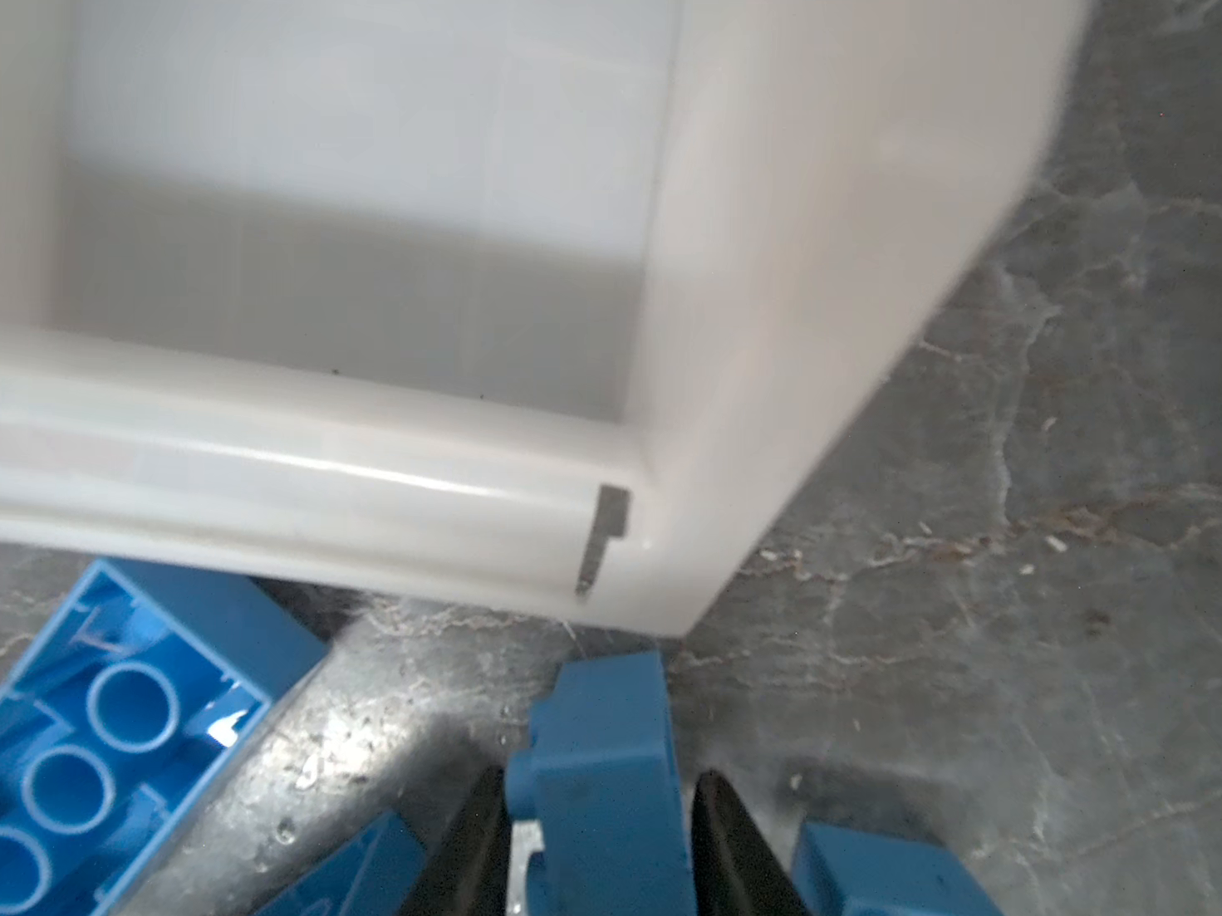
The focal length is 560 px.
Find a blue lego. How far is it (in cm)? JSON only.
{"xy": [592, 778], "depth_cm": 7.9}
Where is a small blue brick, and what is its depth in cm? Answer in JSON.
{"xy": [902, 909], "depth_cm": 9.5}
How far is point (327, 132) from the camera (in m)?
0.093
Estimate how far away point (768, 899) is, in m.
0.065
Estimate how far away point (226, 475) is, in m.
0.062
